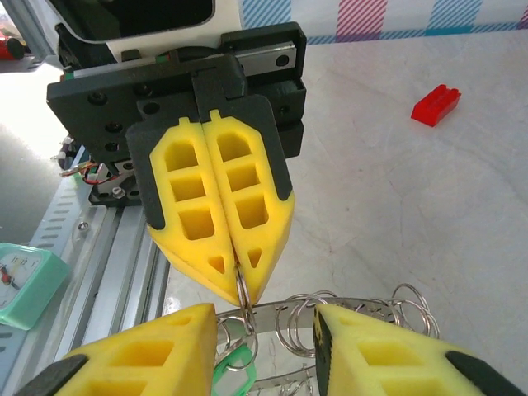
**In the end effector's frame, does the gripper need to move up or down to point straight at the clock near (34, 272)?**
Down.

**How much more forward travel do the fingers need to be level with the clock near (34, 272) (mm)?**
About 144 millimeters.

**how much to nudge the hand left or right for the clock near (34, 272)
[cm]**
Left by 19.0 centimeters.

